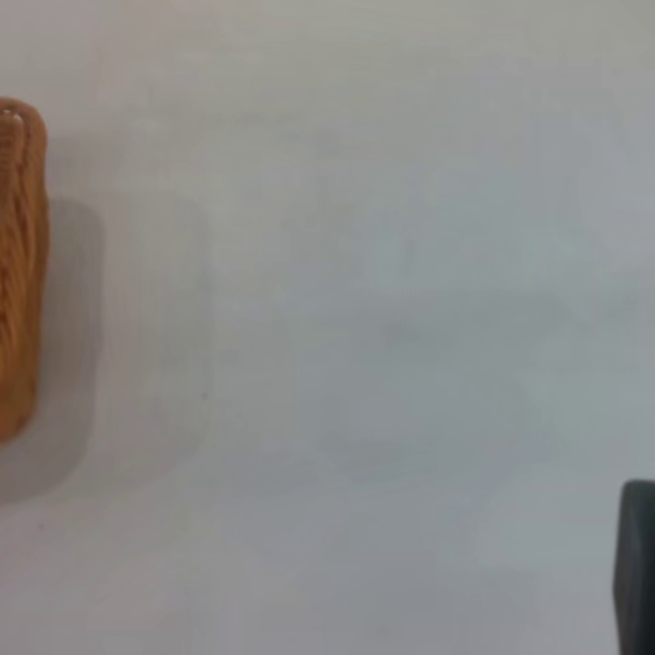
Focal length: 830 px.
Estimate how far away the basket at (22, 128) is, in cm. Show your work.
Actual size ≈ 17.5 cm
Edge pixels: (24, 104), (24, 425)
Size in pixels = 425 − 104 = 321 px
Depth = focal length × actual size / size in pixels = 830 × 17.5 / 321 = 45.2 cm
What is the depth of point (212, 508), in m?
0.43
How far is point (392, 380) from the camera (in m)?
0.48
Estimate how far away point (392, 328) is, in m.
0.49
